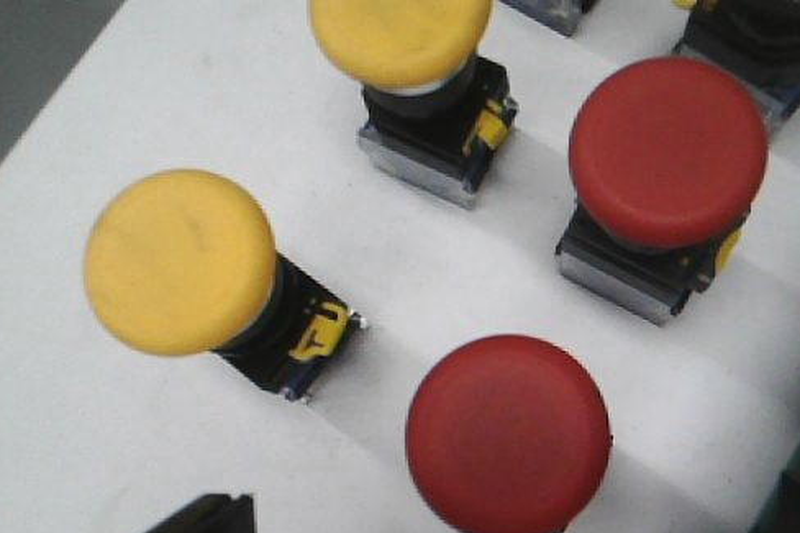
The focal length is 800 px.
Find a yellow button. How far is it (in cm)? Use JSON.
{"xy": [181, 246], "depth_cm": 15.8}
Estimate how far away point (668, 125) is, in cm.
15.6
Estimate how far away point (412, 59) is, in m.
0.16
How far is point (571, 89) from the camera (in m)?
0.24
